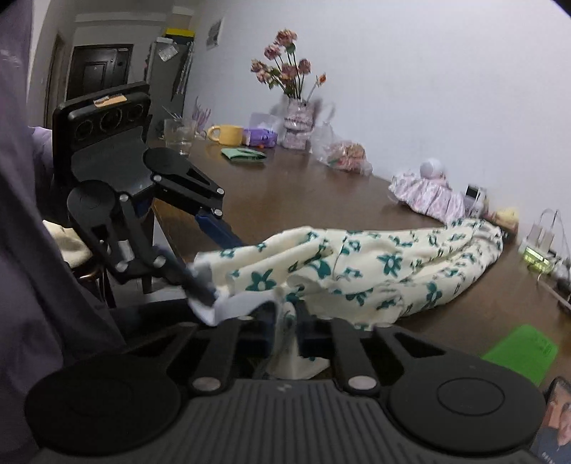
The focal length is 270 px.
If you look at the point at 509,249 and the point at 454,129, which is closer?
the point at 509,249

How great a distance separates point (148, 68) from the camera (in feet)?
7.821

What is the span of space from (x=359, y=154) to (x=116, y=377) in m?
0.958

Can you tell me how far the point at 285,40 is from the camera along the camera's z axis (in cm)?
84.5

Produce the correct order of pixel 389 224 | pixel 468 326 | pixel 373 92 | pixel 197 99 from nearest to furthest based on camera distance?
pixel 468 326 → pixel 389 224 → pixel 373 92 → pixel 197 99

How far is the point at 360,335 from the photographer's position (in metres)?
0.087

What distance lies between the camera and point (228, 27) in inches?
69.09

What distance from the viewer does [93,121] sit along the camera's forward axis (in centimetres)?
15.2

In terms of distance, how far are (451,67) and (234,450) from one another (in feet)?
3.302

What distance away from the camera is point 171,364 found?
0.200 ft

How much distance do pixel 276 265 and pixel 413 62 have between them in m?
0.969

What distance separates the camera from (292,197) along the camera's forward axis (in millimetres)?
472

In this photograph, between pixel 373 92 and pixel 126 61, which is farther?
pixel 126 61

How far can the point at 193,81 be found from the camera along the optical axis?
2.440m

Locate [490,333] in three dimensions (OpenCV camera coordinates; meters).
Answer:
(0.206, 0.093, 0.198)

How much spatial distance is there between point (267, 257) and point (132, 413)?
160mm

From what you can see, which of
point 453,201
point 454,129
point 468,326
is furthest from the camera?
point 454,129

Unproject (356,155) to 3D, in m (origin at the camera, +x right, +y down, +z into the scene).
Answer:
(0.247, -0.305, 0.883)

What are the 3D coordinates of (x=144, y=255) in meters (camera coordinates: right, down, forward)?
(-0.096, 0.009, 0.162)

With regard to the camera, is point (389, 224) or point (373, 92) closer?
point (389, 224)

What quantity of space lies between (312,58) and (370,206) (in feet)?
3.391

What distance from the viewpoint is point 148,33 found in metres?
2.576

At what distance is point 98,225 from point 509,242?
31.54 inches
